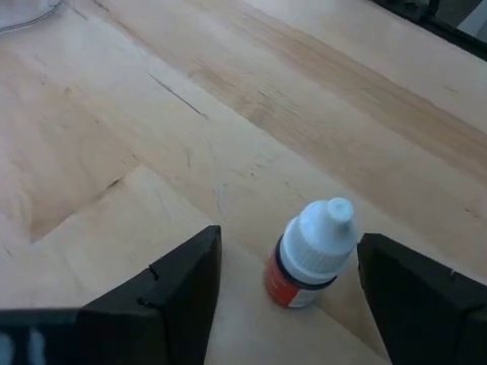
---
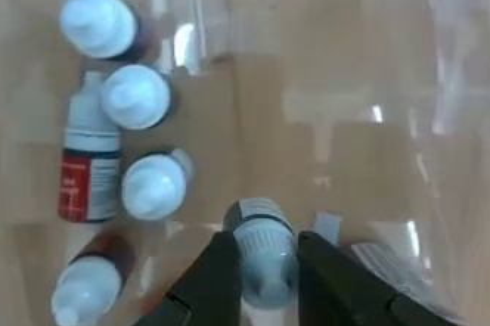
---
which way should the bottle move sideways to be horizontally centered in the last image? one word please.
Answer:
right
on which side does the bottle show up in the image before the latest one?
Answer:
right
